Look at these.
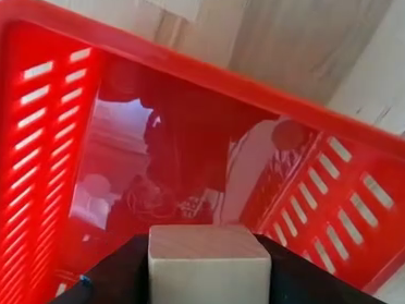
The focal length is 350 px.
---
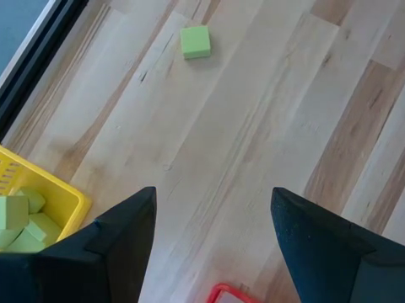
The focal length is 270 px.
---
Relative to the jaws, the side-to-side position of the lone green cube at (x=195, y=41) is 9 millimetres left.
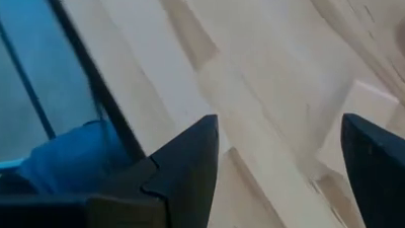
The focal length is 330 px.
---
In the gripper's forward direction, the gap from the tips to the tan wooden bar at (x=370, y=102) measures 89 millimetres.
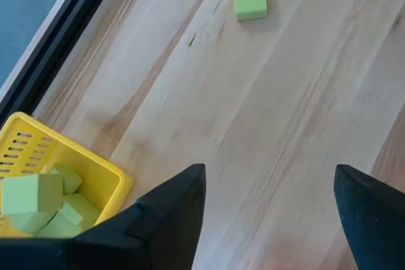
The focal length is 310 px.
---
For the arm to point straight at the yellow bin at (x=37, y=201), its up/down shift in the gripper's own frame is 80 millimetres down.
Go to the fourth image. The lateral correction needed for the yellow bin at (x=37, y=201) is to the left.
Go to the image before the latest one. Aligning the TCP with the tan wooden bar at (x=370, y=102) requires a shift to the right.
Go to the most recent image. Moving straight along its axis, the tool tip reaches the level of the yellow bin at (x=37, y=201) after 105 millimetres.
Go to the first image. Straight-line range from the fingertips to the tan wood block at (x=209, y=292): 26 millimetres.
